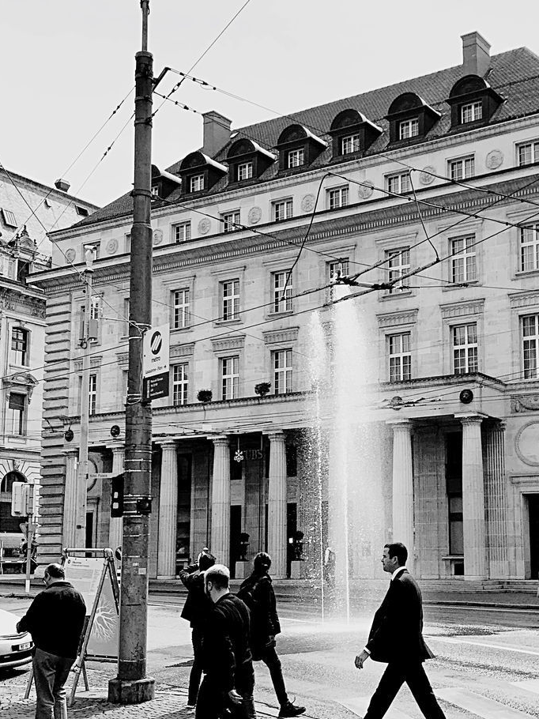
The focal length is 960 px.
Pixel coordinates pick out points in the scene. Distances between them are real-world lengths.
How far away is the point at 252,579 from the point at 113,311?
137 ft

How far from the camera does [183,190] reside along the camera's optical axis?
52297 mm

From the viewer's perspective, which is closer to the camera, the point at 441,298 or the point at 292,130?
the point at 441,298

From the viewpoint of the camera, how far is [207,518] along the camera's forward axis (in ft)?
155

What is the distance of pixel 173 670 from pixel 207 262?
34.8 meters

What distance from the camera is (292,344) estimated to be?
44.5 meters

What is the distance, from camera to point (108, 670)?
1588 cm

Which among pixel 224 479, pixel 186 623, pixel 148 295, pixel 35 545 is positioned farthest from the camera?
pixel 35 545

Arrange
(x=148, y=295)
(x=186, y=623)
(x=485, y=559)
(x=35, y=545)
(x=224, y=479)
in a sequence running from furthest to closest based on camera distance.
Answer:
1. (x=35, y=545)
2. (x=224, y=479)
3. (x=485, y=559)
4. (x=186, y=623)
5. (x=148, y=295)

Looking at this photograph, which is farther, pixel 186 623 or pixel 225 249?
pixel 225 249

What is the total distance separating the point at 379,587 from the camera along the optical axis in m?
36.1

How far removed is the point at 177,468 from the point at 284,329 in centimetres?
937

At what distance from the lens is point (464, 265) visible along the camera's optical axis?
4011cm

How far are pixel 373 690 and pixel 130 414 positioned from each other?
514cm

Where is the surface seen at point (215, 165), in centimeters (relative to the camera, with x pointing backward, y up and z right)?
(-5142, 1024, -287)

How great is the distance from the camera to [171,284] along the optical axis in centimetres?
5023

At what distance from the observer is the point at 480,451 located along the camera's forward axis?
36215 mm

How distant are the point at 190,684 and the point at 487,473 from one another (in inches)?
1079

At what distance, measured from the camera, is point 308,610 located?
27.0 metres

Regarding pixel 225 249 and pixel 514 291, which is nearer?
pixel 514 291

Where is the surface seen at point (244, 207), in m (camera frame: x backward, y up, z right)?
(-48.01, 7.51, -1.24)

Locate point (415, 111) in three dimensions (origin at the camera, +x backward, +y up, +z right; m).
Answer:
(-43.56, 11.04, 6.48)

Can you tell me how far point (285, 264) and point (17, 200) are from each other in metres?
41.2
